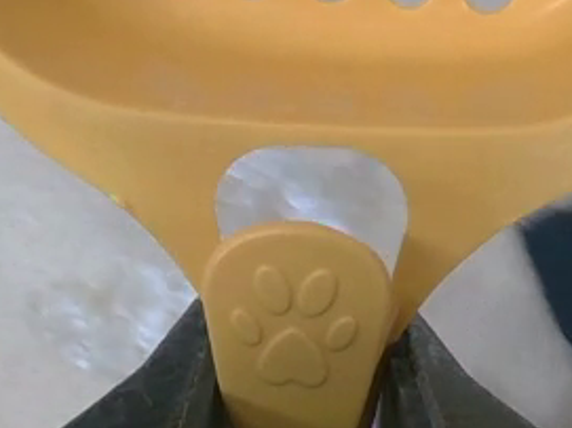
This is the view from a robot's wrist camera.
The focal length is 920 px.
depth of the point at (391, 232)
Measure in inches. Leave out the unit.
10.0
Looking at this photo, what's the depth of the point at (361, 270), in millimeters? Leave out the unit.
104
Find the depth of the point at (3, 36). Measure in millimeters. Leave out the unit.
110
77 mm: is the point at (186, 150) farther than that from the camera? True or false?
true
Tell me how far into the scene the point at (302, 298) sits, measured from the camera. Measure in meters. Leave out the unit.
0.105
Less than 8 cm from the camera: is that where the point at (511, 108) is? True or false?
false
